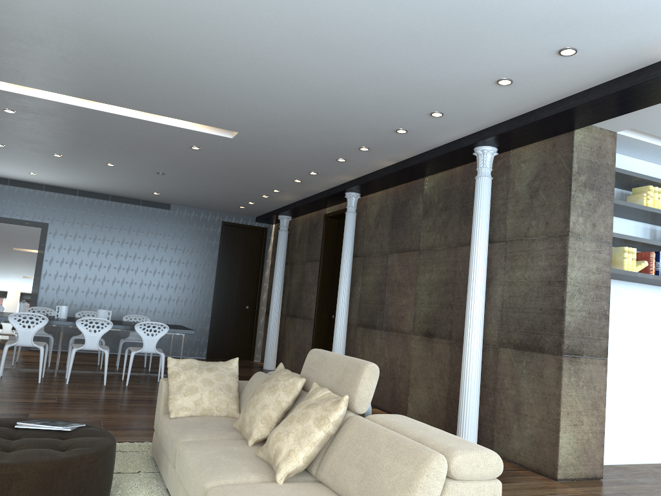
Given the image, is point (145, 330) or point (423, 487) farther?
point (145, 330)

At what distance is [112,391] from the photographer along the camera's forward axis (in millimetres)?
6768

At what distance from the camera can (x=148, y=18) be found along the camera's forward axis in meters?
3.80

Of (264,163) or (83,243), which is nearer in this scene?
(264,163)

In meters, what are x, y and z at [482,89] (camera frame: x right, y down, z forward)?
(1.18, -1.23, 4.45)

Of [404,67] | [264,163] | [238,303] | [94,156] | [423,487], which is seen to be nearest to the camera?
[423,487]

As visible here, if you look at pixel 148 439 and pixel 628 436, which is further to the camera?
pixel 628 436

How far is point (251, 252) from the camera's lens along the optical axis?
12.1m

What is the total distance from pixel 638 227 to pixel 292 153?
380 centimetres

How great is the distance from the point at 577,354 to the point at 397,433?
9.22 ft

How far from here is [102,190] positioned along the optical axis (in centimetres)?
1063

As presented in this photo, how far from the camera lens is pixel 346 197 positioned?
832cm

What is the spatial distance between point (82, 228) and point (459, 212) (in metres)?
7.52

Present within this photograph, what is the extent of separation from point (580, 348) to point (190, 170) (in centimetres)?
569

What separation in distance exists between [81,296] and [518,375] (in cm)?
839

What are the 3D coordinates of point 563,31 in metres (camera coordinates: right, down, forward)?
(1.42, -1.31, 3.48)

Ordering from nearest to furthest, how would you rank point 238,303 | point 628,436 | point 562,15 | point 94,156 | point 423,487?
1. point 423,487
2. point 562,15
3. point 628,436
4. point 94,156
5. point 238,303

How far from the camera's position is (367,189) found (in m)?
7.92

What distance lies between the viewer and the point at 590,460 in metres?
4.74

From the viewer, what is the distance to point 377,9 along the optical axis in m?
3.42

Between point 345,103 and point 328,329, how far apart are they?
527cm

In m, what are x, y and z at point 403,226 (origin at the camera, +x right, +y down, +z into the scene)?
(0.94, -0.28, 7.31)

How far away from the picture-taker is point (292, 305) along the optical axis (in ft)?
35.0
